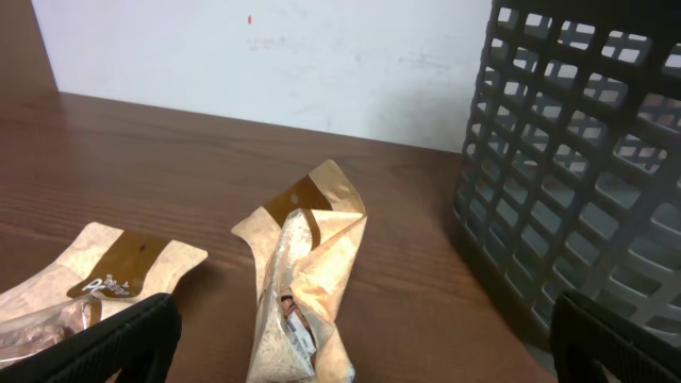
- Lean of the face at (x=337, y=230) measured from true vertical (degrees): 23
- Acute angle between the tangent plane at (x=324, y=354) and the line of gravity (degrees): 39
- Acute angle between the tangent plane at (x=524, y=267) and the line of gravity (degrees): 7
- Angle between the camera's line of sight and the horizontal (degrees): 32
